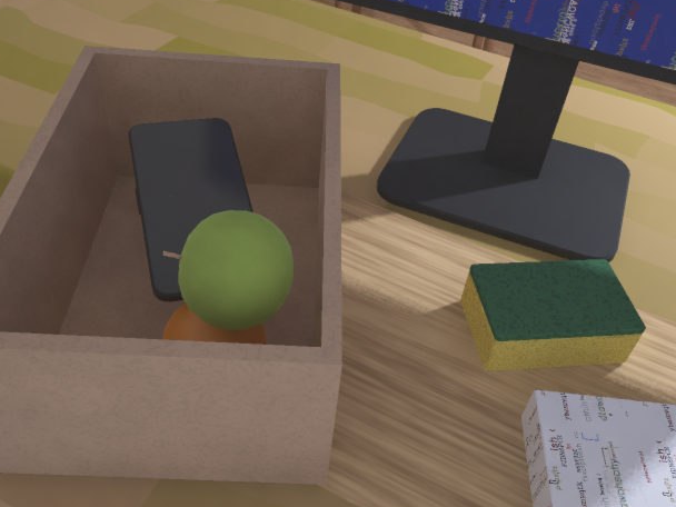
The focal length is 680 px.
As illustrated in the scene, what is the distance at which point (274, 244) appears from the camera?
37.1cm

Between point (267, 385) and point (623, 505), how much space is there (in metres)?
0.215

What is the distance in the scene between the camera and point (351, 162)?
2.176 feet

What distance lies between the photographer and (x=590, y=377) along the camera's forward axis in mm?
489

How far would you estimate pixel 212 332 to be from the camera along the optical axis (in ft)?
1.318

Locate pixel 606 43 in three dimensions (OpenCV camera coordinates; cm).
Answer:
(21.0, -16.4, 54.2)

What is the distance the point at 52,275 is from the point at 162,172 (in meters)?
0.101

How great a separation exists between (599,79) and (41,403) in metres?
2.224

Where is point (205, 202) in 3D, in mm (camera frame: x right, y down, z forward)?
(-89, -34, 459)

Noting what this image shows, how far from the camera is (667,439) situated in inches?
16.37

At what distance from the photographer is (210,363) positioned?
33.0 cm

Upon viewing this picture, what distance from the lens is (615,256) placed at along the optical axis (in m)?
0.593

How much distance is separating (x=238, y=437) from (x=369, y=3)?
39.5 centimetres

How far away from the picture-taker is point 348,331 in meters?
0.503

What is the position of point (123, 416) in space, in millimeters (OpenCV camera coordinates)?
(-114, 87, 361)

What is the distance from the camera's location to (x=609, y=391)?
0.481 meters
